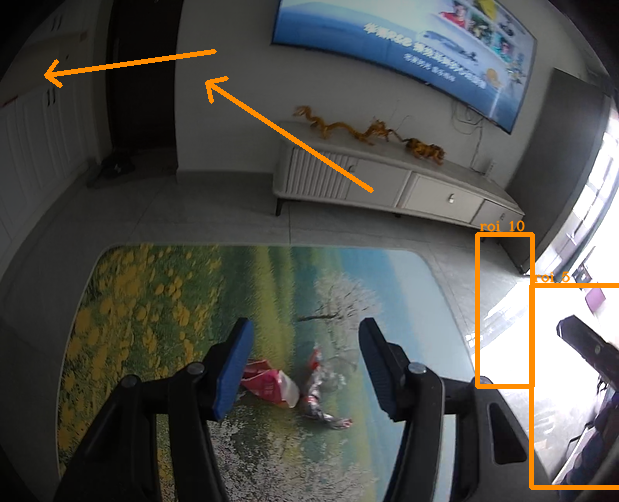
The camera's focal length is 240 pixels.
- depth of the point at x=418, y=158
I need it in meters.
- ~1.086 m.
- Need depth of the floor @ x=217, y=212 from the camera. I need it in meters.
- ~1.120 m.
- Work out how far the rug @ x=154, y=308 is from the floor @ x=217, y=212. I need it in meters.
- ~0.949 m.
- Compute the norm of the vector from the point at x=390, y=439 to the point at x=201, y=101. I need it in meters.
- ~1.402 m.
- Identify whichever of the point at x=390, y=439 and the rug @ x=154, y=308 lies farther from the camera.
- The rug @ x=154, y=308.
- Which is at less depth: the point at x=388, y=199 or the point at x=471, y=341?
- The point at x=471, y=341.
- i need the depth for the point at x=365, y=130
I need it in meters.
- ~1.106 m.
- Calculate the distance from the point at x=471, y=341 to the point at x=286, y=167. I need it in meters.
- ~1.145 m.
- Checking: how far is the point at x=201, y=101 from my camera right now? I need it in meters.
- ~0.931 m.
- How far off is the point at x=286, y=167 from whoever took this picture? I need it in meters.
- ~0.973 m.
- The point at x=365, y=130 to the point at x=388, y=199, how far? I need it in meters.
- ~0.395 m.
